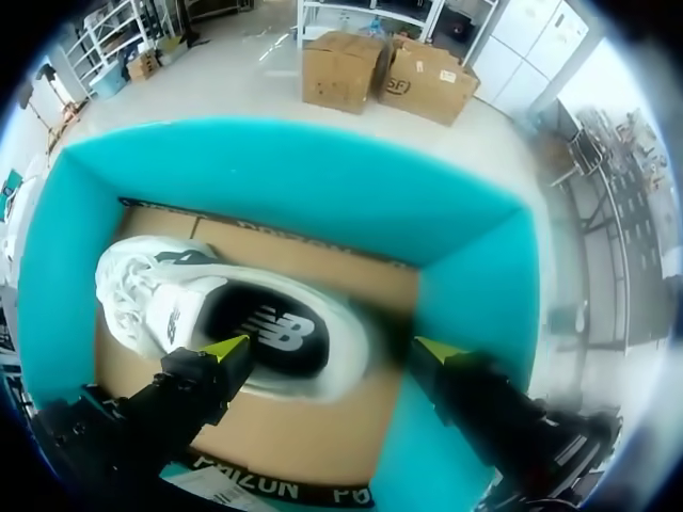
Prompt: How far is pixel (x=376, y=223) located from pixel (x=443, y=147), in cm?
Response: About 154.1 centimeters

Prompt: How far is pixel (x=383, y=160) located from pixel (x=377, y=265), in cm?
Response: About 14.0 centimeters

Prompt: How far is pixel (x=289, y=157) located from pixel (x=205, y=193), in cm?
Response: About 9.9 centimeters

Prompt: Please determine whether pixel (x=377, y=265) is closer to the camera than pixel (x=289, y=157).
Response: No

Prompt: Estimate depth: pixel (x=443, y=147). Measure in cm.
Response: About 129.2 centimeters

